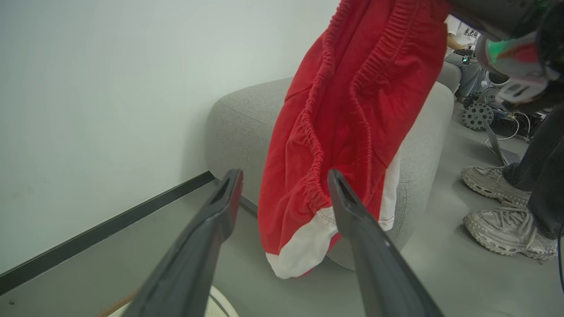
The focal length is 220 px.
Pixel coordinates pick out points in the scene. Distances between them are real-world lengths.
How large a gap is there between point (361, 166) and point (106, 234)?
66.3 centimetres

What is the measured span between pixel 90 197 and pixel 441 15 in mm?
674

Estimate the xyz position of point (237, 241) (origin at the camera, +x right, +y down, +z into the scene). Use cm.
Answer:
(-12.5, 20.3, 58.3)

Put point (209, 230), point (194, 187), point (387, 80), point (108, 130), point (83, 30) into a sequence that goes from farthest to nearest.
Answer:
1. point (194, 187)
2. point (108, 130)
3. point (83, 30)
4. point (387, 80)
5. point (209, 230)

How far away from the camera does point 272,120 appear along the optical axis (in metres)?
0.465

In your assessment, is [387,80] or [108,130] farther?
[108,130]

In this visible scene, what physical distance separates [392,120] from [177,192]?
0.666 meters

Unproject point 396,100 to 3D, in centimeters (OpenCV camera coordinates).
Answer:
(8.3, -4.9, 15.6)

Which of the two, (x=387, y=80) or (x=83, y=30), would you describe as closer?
(x=387, y=80)

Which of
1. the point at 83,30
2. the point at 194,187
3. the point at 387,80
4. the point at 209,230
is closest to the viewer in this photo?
the point at 209,230

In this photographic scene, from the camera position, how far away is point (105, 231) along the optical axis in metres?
0.535

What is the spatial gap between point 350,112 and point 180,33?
491mm

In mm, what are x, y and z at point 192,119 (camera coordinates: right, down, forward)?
(-257, -137, 604)

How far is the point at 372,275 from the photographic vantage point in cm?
6.6

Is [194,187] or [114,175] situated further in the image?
[194,187]

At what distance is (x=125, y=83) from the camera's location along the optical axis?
1.435 ft

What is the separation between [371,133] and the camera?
0.167 meters

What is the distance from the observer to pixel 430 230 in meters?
0.675

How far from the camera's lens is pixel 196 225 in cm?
7.4

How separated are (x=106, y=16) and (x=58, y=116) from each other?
203 millimetres

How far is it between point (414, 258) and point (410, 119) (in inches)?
22.99

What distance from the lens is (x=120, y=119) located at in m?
0.462

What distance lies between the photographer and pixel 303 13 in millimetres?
735
